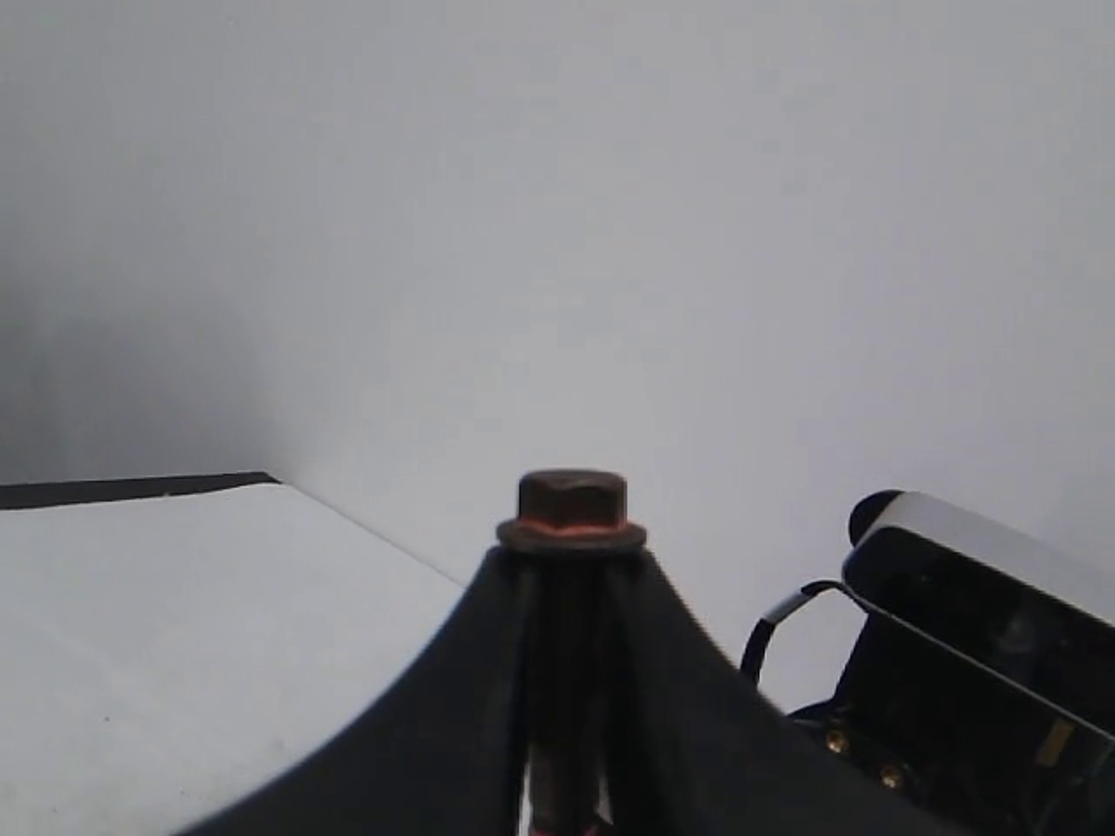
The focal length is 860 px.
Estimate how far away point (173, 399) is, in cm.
97.6
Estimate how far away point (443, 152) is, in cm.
80.6
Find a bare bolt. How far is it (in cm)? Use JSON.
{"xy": [570, 504], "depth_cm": 11.0}
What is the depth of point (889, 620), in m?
0.200
